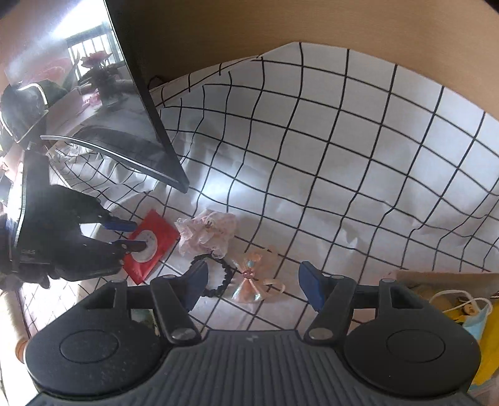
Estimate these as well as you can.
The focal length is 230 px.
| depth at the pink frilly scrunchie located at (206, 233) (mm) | 273 |
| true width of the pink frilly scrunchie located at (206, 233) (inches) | 2.7 |
